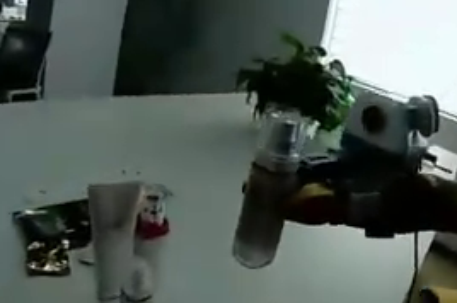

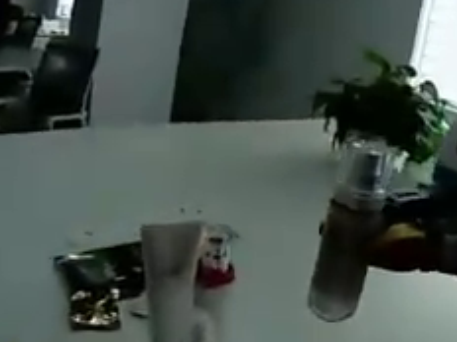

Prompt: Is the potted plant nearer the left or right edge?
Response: Right.

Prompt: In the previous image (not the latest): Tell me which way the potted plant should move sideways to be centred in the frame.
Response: Left.

